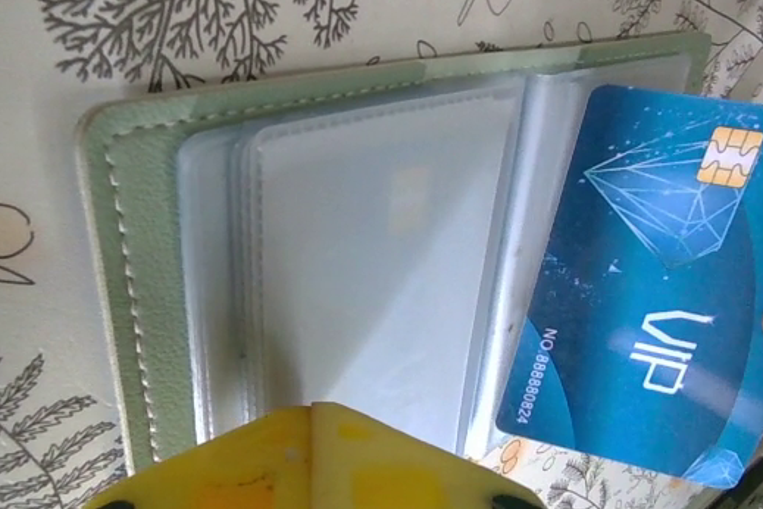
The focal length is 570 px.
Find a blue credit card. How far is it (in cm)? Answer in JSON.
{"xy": [641, 362], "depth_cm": 12.3}
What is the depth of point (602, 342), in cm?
12.5
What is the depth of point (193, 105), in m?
0.074
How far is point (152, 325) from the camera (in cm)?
8.2
